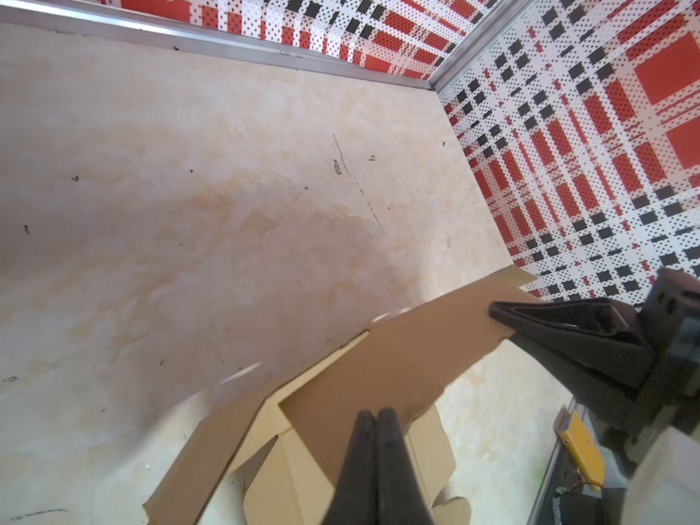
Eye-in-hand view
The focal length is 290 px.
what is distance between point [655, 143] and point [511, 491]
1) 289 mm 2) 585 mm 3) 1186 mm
2) 585 mm
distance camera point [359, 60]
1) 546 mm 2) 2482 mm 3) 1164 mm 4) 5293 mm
1) 546 mm
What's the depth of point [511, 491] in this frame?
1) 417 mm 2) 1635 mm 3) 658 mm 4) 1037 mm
1) 417 mm
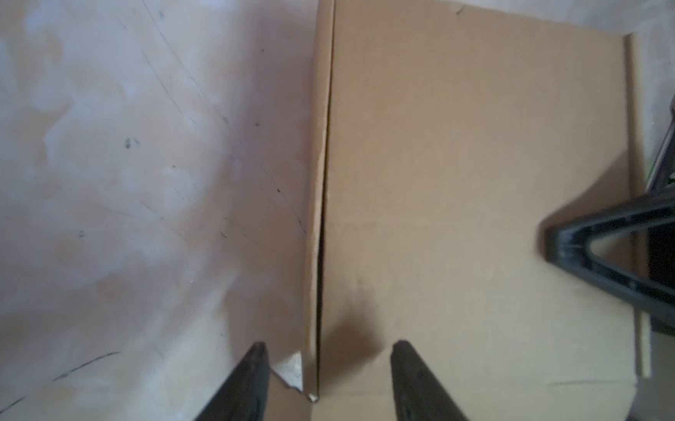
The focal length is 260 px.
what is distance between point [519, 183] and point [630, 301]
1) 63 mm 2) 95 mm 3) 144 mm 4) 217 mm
1) 63 mm
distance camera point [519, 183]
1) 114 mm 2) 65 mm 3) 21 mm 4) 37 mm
1) 114 mm
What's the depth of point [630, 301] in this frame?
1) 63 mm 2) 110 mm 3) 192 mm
2) 110 mm
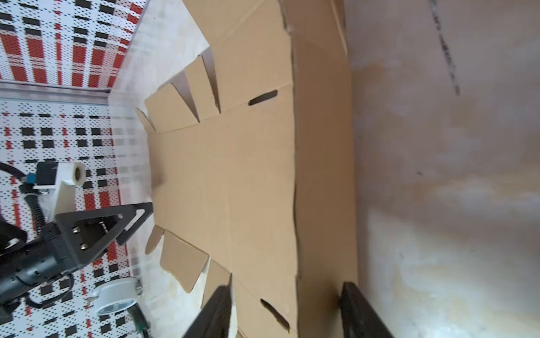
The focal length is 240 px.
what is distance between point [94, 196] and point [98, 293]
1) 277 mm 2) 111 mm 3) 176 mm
1) 277 mm
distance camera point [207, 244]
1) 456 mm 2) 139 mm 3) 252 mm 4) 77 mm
3) 252 mm
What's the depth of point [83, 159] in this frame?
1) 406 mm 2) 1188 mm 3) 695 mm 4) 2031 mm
3) 695 mm
